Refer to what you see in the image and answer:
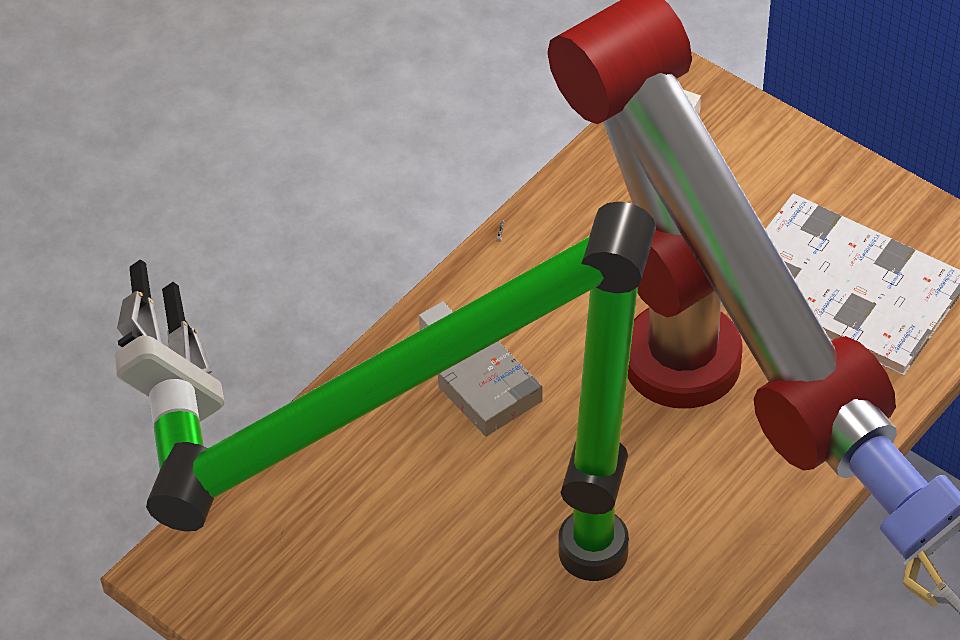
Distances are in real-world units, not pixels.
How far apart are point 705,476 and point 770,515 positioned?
8.1cm

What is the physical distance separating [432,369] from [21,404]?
1680mm

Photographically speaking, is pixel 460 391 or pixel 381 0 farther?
pixel 381 0

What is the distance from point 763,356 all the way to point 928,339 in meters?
0.298

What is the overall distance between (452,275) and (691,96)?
0.367 meters

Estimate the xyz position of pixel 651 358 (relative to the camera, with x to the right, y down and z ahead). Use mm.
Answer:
(183, 41, 2650)

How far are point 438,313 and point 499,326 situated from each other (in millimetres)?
545

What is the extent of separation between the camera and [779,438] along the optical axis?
2515 mm

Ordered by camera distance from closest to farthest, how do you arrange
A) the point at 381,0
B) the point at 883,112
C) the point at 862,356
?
the point at 862,356 < the point at 883,112 < the point at 381,0

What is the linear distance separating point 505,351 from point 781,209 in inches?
14.69

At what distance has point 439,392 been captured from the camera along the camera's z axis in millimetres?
2673

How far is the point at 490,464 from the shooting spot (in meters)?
2.613

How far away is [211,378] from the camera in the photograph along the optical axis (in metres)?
2.303

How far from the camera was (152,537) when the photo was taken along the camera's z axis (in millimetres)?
2567

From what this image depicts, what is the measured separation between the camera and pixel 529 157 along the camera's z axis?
13.094ft

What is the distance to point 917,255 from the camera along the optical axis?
2753 millimetres

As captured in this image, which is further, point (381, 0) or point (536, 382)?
point (381, 0)

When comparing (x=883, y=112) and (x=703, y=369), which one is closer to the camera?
(x=703, y=369)

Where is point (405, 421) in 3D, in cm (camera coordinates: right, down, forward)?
(-7.9, 10.8, 265.1)

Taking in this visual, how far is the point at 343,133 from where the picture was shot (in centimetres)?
403.5

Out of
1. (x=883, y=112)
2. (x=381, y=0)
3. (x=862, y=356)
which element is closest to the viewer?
(x=862, y=356)

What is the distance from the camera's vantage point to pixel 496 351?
2.669 meters

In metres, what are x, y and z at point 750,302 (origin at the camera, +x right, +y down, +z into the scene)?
(0.267, -0.017, 2.460)
